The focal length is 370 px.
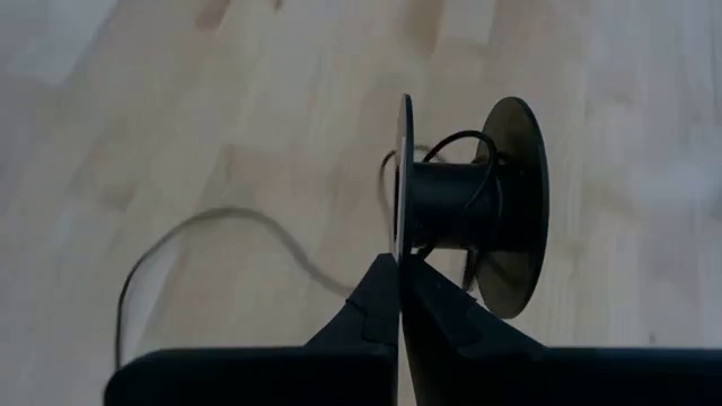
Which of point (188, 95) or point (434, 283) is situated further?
point (188, 95)

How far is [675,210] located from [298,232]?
0.273 m

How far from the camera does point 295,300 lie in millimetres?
228

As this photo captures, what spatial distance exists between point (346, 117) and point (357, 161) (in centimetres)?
3.7

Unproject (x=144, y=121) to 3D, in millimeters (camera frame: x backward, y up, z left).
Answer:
(-261, 60, 158)

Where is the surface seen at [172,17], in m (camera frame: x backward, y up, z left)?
(-0.292, 0.150, 0.155)

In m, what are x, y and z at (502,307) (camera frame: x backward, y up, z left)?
(-0.111, -0.031, -0.042)

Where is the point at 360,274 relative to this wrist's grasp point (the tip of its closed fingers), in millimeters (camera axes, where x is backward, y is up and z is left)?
(-127, -27, 14)

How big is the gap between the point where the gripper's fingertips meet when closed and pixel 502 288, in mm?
33

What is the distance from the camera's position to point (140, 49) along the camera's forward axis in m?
0.281

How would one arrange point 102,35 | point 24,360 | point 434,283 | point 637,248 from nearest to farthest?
point 434,283, point 24,360, point 637,248, point 102,35

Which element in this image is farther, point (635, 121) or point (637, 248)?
point (635, 121)

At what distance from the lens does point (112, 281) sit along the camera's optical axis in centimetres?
22.4

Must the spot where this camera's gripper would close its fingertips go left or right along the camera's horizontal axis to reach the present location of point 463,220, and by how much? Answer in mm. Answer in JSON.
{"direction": "right", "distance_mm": 19}

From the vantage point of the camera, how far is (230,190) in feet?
0.817

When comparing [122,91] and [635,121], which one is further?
[635,121]

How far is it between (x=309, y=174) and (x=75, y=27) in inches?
8.74

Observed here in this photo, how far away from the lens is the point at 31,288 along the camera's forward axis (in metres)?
0.220

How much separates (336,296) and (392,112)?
0.462 ft

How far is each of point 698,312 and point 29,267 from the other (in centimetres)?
43.1

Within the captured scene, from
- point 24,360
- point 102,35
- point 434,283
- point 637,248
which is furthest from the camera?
point 102,35

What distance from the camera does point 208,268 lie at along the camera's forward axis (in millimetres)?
231

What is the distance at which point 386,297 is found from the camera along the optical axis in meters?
0.075

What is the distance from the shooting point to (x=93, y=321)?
216mm

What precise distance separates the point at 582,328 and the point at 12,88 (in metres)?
0.428

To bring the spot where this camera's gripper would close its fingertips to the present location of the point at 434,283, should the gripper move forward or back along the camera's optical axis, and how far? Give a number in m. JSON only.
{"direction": "back", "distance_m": 0.027}

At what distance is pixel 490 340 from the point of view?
2.30 inches
